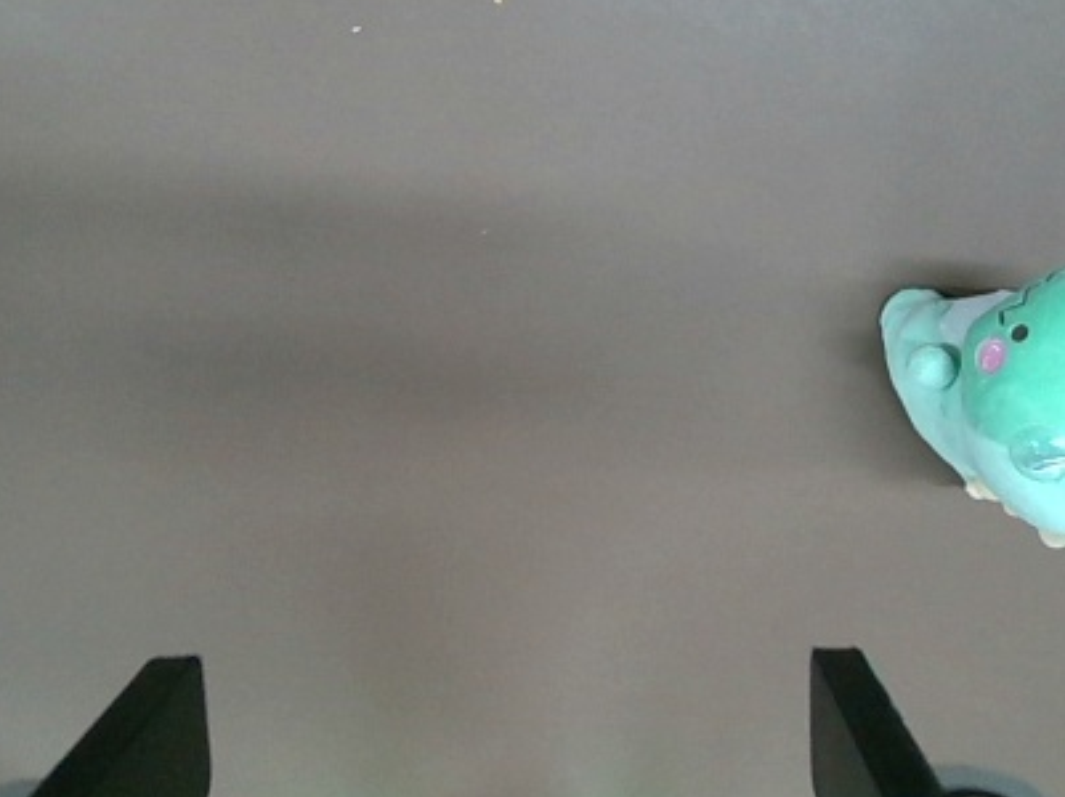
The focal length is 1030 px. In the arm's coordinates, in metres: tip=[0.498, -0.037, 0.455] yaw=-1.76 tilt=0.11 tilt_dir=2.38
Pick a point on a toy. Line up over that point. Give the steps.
Toy: at (1058, 391)
Where the gripper would land: (596, 236)
Offset right in the picture ≈ 0.207 m
Offset up in the picture ≈ -0.044 m
Picture right, in the arm's axes = (cos(yaw), sin(yaw)) = (cos(-1.76), sin(-1.76)) = (-0.188, -0.982)
Picture up, in the arm's axes = (-sin(yaw), cos(yaw)) = (0.982, -0.188)
Move = offset right × picture right + offset up × picture up = 0.207 × (-0.188, -0.982) + (-0.044) × (0.982, -0.188) = (-0.082, -0.195) m
Goal = tip + move = (0.498, -0.037) + (-0.082, -0.195) = (0.416, -0.232) m
Distance to move = √((-0.082)² + (-0.195)²) = 0.212 m
Lined up before moving (within 0.02 m)? 0.212 ≥ 0.02, so no
